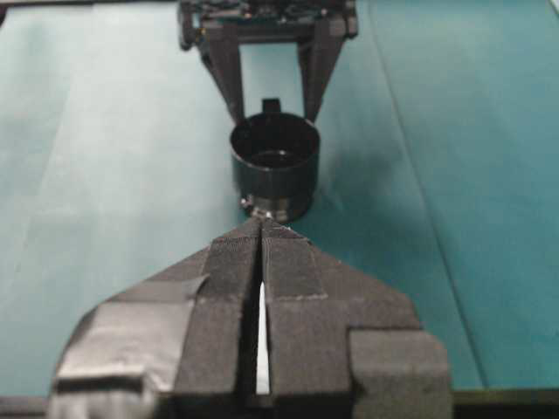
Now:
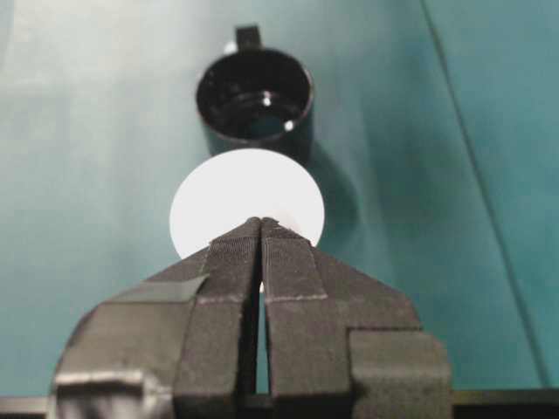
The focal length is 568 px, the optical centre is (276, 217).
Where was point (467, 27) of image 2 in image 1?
[454, 194]
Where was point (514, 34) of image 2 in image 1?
[495, 203]
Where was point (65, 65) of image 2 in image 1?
[93, 199]
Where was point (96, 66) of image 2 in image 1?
[120, 202]
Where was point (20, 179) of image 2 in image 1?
[36, 296]
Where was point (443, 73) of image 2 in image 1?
[432, 231]
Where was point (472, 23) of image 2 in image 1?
[457, 190]
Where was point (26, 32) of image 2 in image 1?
[61, 168]
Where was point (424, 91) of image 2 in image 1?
[415, 245]
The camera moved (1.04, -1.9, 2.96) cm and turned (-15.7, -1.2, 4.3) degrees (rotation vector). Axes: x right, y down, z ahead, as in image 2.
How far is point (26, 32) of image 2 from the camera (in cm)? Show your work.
Match in image 1: (61, 168)
Lens distortion: small
With the camera's turn undone = (61, 168) rotated by (15.7, 1.2, -4.3) degrees = (53, 22)
Shift in x = 53 - 26 = 27 px
Pixels from centre = 53 - 276 = -223 px
Depth = (focal length * move right - pixels from centre * move ahead) / shift = (568 * 1.04 - (-223) * 2.96) / 27 = (590.72 - (-660.08)) / 27 = 1250.8 / 27 = 46.3 cm
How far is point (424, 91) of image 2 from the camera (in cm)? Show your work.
Match in image 1: (415, 245)
Lens distortion: small
With the camera's turn undone = (415, 245) rotated by (15.7, 1.2, -4.3) degrees = (427, 75)
Shift in y = 75 - 91 = -16 px
Pixels from centre = 75 - 217 = -142 px
Depth = (focal length * move down - pixels from centre * move ahead) / shift = (568 * (-1.9) - (-142) * 2.96) / (-16) = (-1079.2 - (-420.32)) / (-16) = -658.88 / (-16) = 41.2 cm
